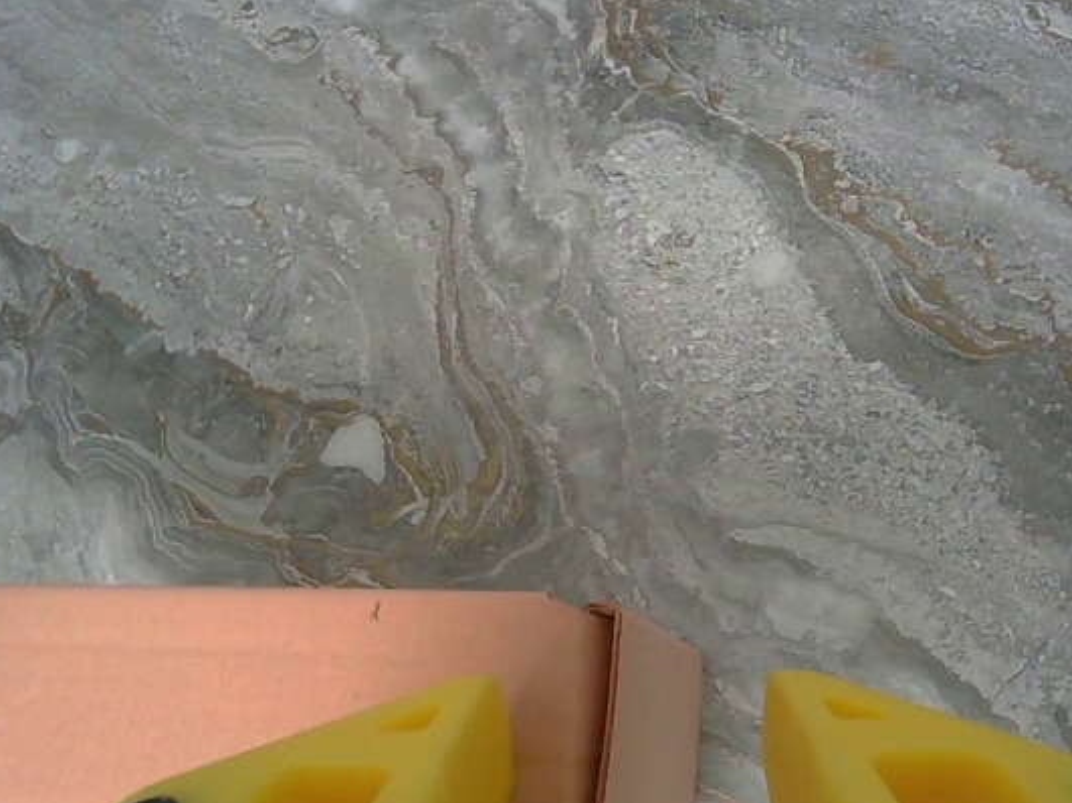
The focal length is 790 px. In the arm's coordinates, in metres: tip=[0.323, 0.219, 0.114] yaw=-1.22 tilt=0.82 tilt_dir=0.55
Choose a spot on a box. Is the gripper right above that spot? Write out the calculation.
Box: at (112, 691)
Spot straight below the gripper: (673, 710)
Error right in the image ≈ -0.071 m
Error up in the image ≈ 0.004 m
Image right, in the arm's axes = (cos(yaw), sin(yaw)) = (cos(-1.22), sin(-1.22)) = (0.344, -0.939)
Image up, in the arm's axes = (-sin(yaw), cos(yaw)) = (0.939, 0.344)
Move = error right · image right + error up · image up = -0.071 · (0.344, -0.939) + 0.004 · (0.939, 0.344) = (-0.021, 0.068) m
Goal = tip + move = (0.323, 0.219) + (-0.021, 0.068) = (0.302, 0.287) m
Length of the move = √((-0.021)² + 0.068²) = 0.071 m
Lined up (within 0.02 m)? 0.071 ≥ 0.02, so no
